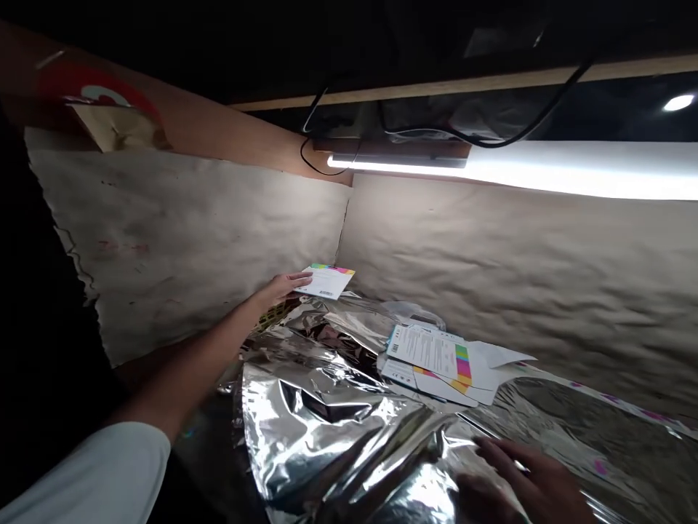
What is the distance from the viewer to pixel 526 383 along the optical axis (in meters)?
0.53

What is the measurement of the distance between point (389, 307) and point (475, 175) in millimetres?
540

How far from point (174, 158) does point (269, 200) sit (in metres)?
0.18

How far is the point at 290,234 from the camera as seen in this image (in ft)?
1.91

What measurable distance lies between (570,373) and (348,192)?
34.21 inches

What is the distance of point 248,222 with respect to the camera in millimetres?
465

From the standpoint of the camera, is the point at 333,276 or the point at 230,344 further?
the point at 333,276

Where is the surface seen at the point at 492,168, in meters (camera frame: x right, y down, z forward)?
(0.222, -0.191, 0.345)

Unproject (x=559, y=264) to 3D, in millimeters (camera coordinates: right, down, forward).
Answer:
(467, 6, 492)

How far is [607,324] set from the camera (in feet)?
1.58

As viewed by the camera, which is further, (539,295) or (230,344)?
(539,295)

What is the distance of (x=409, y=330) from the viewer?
2.083ft

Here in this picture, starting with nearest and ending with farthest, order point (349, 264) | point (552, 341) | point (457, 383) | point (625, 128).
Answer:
point (625, 128) < point (457, 383) < point (552, 341) < point (349, 264)

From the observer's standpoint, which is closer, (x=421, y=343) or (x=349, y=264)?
(x=421, y=343)

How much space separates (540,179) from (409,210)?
0.32 meters

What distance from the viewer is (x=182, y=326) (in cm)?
45.4

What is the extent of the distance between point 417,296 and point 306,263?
363mm

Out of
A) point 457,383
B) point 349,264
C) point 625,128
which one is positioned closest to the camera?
point 625,128

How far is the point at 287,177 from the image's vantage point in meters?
0.50

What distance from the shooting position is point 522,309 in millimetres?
563

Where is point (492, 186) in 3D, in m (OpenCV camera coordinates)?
(0.317, -0.220, 0.493)

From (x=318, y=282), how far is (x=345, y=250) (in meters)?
0.27

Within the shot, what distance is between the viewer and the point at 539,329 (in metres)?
0.56
